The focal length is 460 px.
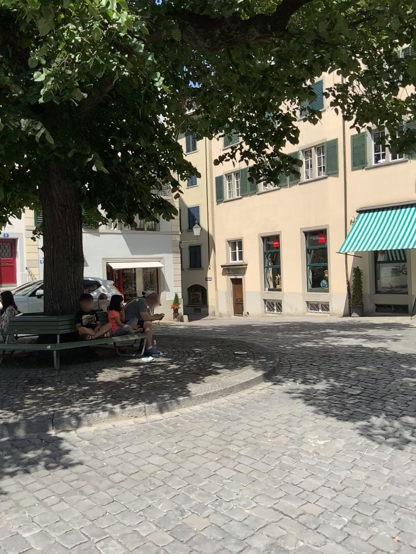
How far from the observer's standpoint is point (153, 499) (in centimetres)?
288

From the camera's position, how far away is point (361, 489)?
9.80ft

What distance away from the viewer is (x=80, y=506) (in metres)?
2.83

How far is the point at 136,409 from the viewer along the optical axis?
179 inches

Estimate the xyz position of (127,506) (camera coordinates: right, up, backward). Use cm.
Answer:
(-49, -141, -282)

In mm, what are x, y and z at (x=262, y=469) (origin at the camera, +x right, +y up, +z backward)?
(375, -1369, -3254)

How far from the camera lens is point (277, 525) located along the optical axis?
2.61 m

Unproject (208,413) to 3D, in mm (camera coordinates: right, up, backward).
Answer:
(-8, -1312, -4391)

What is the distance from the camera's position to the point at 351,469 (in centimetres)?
323

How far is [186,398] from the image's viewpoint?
4883 millimetres

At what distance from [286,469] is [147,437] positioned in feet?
3.98

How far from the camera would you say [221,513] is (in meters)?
2.73

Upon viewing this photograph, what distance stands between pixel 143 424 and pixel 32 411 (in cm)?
122

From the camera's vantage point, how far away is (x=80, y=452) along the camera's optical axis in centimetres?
362
